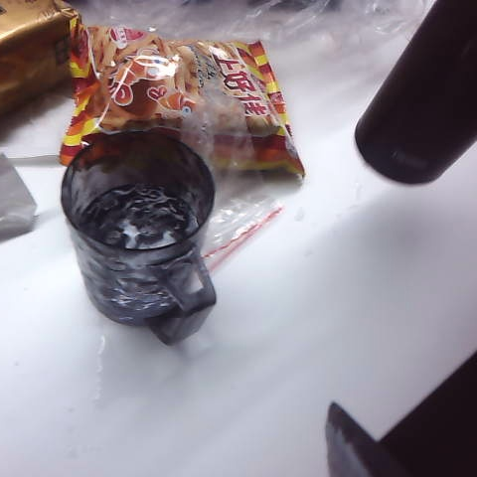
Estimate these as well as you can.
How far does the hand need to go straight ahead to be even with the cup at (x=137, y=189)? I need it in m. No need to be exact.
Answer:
Approximately 0.19m
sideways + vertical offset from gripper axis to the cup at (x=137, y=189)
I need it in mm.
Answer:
Left: 25mm / down: 26mm
